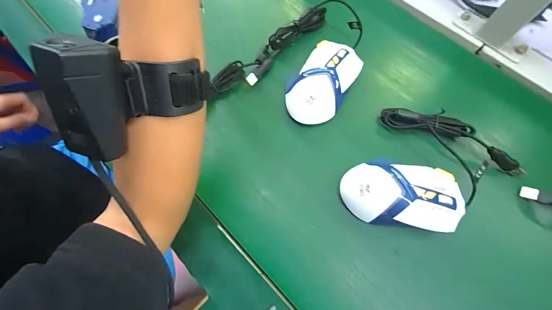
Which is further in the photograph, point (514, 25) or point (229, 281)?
point (514, 25)

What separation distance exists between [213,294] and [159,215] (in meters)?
0.108

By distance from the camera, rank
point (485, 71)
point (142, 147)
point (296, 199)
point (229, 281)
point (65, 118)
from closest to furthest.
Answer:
point (65, 118)
point (142, 147)
point (229, 281)
point (296, 199)
point (485, 71)

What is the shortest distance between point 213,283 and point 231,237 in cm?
4.6

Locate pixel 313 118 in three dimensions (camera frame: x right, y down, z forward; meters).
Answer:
(0.045, -0.044, 0.311)

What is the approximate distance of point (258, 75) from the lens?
0.344 meters

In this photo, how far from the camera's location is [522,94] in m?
0.343

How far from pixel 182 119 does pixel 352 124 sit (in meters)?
0.217

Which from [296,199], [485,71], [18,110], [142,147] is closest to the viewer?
[142,147]

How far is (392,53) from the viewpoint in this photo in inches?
14.24

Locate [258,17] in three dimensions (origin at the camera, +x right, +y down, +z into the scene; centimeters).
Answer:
(-3.1, -24.6, 46.1)

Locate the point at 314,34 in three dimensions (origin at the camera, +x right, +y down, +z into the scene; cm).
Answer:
(5.6, -17.5, 37.6)

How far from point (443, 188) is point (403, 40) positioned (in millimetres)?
222

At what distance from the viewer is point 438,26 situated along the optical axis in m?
0.377

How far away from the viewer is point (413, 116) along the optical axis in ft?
1.001

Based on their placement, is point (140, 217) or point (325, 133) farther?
point (325, 133)

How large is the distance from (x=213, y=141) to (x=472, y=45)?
0.382 m

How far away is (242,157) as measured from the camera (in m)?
0.320

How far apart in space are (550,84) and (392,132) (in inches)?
8.83

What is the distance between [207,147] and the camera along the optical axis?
321 millimetres

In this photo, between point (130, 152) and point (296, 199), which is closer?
point (130, 152)

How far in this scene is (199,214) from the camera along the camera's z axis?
0.276 metres

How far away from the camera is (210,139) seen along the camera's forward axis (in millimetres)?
323
